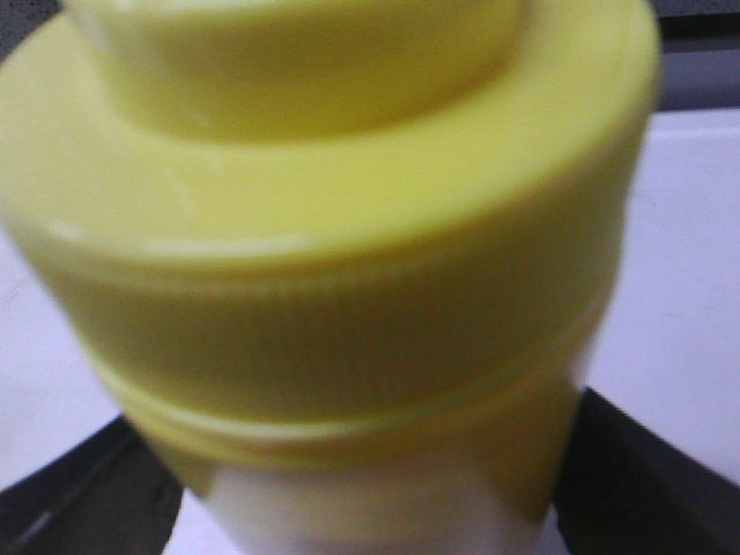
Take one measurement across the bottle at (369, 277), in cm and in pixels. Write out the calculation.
Actual size ≈ 27.8 cm
Edge pixels: (42, 277), (614, 277)
Size in the image = 614 - 42 = 572 px
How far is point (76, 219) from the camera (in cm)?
13.2
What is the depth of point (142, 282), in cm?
12.3
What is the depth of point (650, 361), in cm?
22.4
